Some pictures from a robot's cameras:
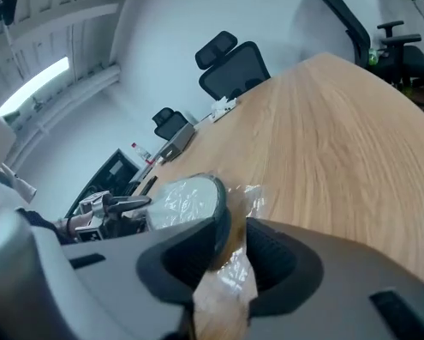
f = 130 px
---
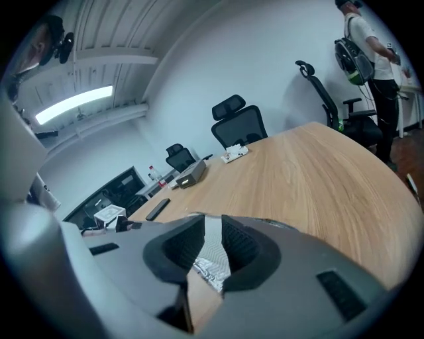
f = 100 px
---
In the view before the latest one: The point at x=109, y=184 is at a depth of 8 ft.
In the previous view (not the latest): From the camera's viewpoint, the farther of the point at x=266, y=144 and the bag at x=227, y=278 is the point at x=266, y=144.
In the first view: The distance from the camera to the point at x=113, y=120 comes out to 8 ft.
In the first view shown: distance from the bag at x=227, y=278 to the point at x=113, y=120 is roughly 11 ft
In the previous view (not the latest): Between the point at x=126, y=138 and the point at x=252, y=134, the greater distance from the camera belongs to the point at x=126, y=138.
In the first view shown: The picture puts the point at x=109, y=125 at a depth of 8 ft.
